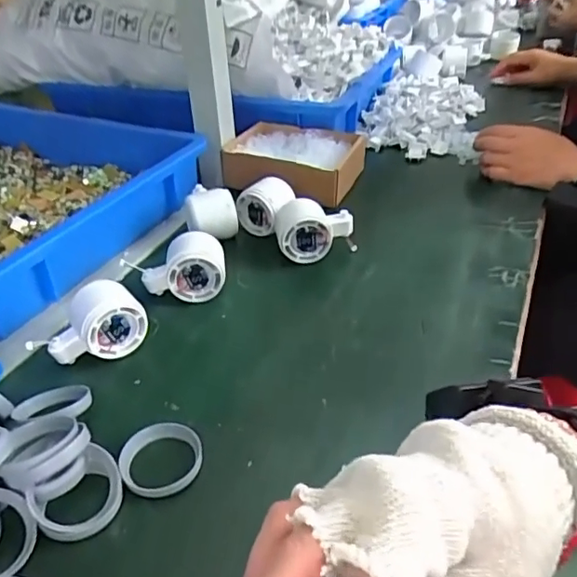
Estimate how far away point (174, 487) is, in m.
0.406
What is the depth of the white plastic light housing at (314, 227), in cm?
63.2
